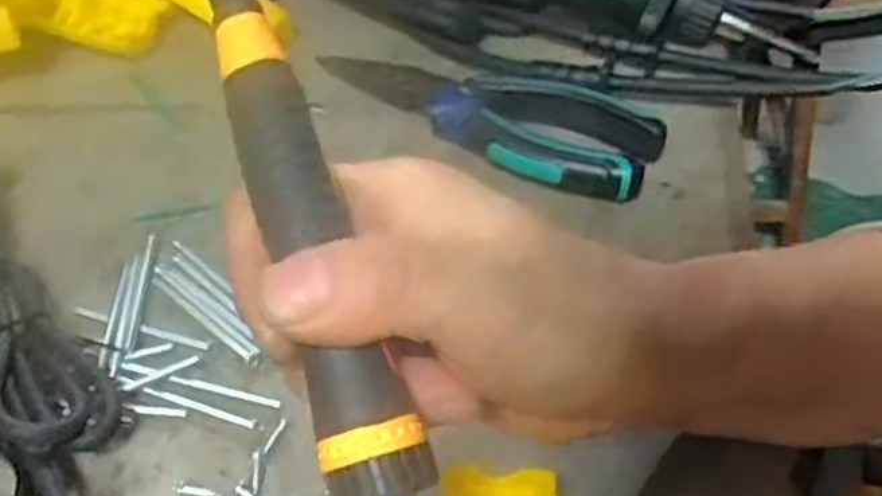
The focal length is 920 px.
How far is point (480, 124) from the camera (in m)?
0.40
